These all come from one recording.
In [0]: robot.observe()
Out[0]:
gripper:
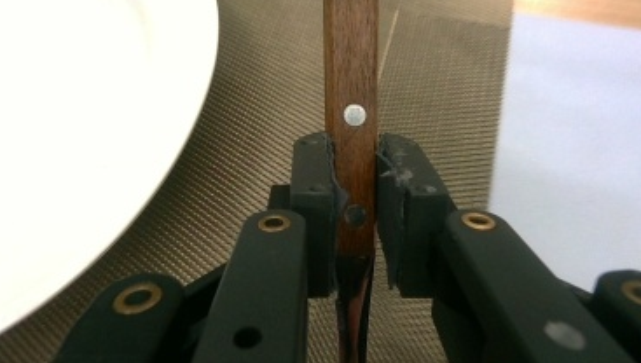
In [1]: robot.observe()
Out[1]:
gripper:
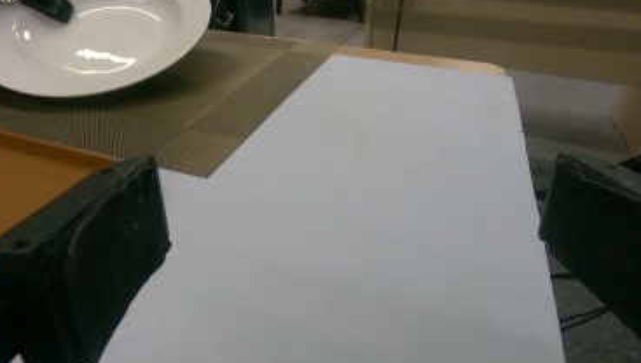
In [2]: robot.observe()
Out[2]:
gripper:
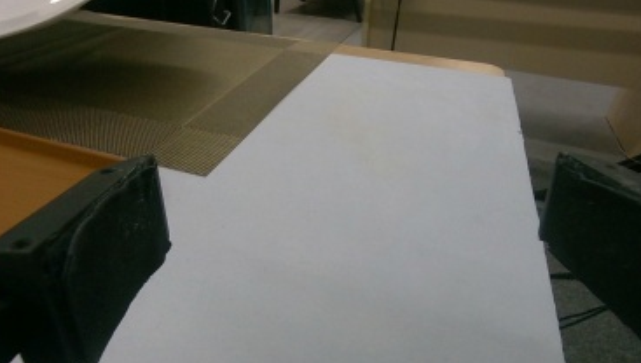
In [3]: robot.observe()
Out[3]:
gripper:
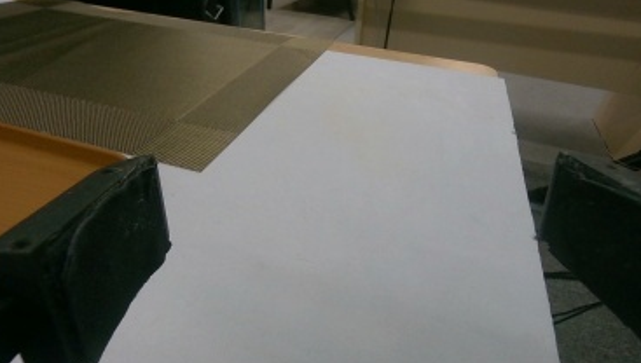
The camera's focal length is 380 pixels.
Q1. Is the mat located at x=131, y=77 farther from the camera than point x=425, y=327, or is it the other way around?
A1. The mat located at x=131, y=77.

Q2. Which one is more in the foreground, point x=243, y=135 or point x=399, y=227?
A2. Point x=399, y=227.

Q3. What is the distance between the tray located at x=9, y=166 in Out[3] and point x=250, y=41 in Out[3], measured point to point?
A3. 296 mm.

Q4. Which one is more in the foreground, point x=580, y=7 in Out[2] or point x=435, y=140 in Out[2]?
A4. Point x=435, y=140 in Out[2].

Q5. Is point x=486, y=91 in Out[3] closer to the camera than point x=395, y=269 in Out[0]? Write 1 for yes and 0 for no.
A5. 0

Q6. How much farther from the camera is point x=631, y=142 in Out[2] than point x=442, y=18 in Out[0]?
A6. 1405 mm.

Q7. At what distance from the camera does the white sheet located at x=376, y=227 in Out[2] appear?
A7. 207 mm.

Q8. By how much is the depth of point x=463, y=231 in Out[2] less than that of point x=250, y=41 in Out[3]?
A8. 249 mm.

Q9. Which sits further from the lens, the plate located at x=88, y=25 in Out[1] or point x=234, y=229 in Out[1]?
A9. The plate located at x=88, y=25 in Out[1].

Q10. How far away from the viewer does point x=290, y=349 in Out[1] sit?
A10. 152 mm.

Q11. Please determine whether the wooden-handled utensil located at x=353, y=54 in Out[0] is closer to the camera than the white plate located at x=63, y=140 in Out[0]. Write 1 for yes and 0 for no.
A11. 1

